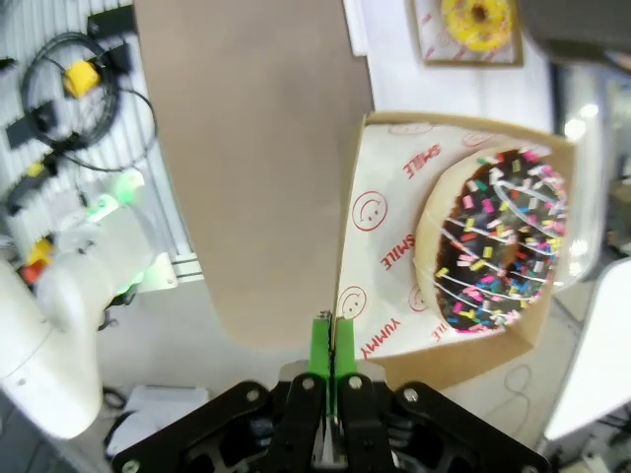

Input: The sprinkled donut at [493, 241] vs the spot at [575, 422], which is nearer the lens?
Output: the sprinkled donut at [493, 241]
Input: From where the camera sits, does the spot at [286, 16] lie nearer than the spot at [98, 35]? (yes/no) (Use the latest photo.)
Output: yes
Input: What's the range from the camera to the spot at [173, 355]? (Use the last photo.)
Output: approx. 1.715 m
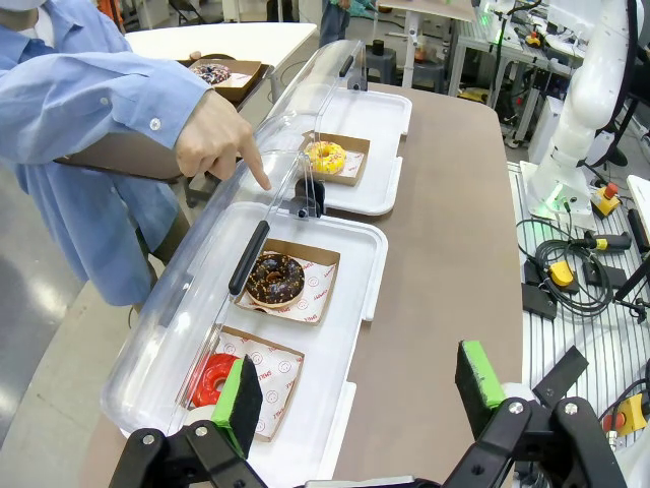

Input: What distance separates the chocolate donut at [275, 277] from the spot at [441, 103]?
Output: approx. 0.732 m
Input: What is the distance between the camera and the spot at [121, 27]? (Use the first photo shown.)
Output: approx. 0.455 m
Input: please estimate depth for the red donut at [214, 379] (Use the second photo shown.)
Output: approx. 0.451 m
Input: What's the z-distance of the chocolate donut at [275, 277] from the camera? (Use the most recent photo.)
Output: approx. 0.557 m
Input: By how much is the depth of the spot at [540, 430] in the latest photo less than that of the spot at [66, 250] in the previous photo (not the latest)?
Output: 0.356 m
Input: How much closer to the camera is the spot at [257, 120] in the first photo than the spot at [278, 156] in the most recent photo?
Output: 0.085 m
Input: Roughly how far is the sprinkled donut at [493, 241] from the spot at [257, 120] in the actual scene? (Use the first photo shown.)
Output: approx. 0.340 m
